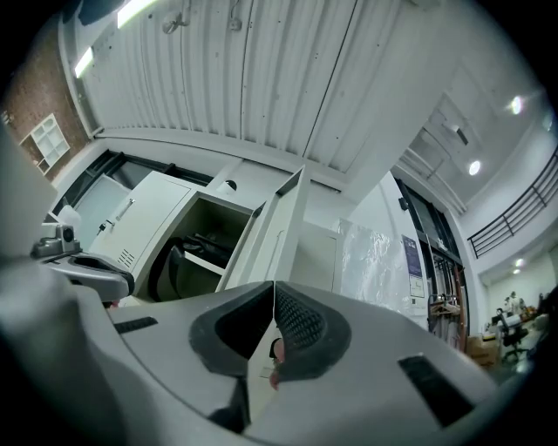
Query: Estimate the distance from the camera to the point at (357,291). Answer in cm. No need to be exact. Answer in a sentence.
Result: From the viewpoint of this photo, the point at (357,291) is 37 cm away.
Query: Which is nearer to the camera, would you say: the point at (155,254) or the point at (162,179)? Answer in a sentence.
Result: Of the point at (162,179) and the point at (155,254), the one nearer the lens is the point at (155,254).
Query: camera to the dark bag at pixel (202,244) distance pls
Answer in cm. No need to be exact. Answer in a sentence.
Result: From the viewpoint of this photo, the dark bag at pixel (202,244) is 43 cm away.
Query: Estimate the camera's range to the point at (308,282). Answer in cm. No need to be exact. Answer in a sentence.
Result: From where the picture was taken, the point at (308,282) is about 35 cm away.
